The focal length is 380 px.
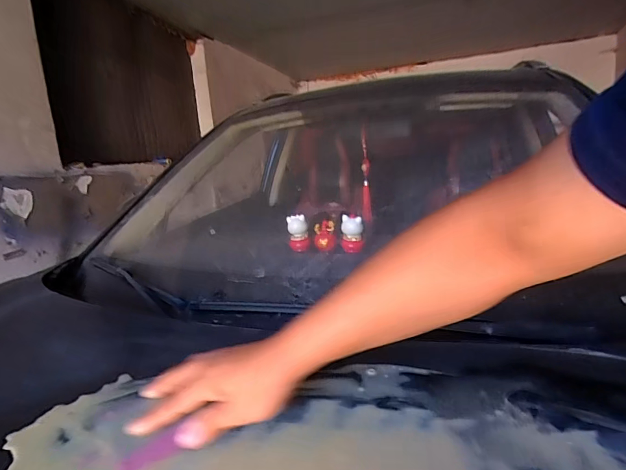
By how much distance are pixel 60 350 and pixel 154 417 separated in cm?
31.6

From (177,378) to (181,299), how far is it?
39.6cm

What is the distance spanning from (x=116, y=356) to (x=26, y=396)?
0.328ft

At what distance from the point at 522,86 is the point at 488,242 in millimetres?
1177

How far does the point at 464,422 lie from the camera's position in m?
0.340

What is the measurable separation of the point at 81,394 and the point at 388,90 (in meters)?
1.194

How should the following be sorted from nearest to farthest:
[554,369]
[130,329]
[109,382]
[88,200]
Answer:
1. [554,369]
2. [109,382]
3. [130,329]
4. [88,200]

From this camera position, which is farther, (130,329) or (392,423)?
(130,329)

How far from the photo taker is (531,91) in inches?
46.51

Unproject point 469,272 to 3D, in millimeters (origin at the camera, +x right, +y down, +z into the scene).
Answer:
(125, 30, 294)

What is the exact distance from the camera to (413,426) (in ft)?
1.131

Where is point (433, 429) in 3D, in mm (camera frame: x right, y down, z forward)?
(110, 176, 338)

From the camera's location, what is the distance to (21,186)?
84.36 inches

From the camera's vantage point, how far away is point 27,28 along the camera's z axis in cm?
217.3

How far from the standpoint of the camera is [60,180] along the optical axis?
7.643 feet

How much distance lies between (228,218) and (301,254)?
2.926 ft

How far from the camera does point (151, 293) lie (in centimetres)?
77.5

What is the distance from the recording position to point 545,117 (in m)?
1.315

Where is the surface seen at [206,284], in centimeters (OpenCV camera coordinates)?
(-21.5, 10.0, 77.1)

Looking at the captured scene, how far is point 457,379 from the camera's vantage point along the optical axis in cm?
39.8

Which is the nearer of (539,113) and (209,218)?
(539,113)

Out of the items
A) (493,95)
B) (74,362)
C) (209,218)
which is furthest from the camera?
(209,218)

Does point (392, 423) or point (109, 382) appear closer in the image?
point (392, 423)
